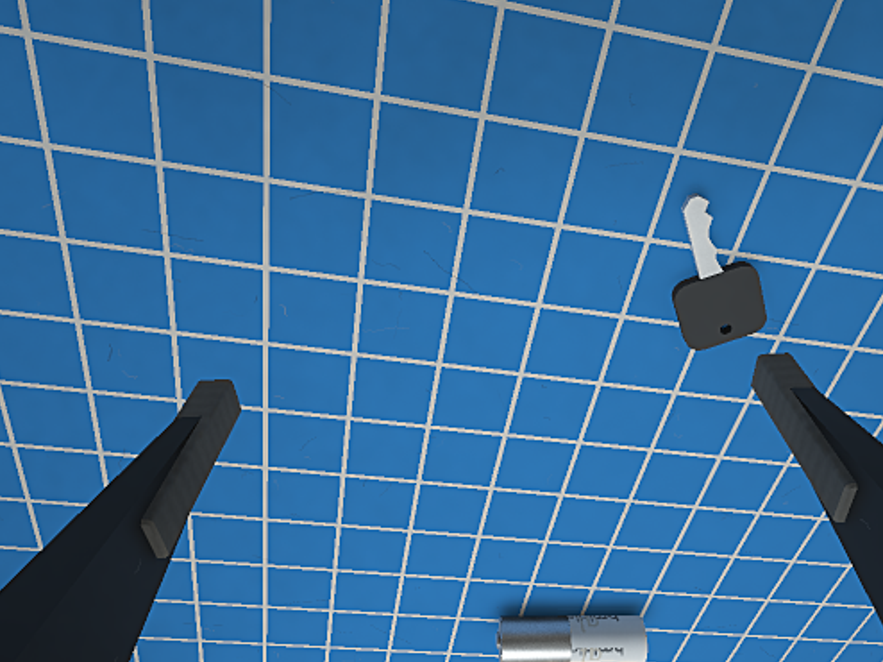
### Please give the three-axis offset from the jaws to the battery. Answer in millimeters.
The battery is 32 millimetres right, 185 millimetres down and 47 millimetres forward.

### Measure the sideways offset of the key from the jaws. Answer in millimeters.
Something like 71 millimetres right.

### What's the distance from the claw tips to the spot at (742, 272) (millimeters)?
The gap is 99 millimetres.

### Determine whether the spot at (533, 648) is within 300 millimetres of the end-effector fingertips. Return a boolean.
True

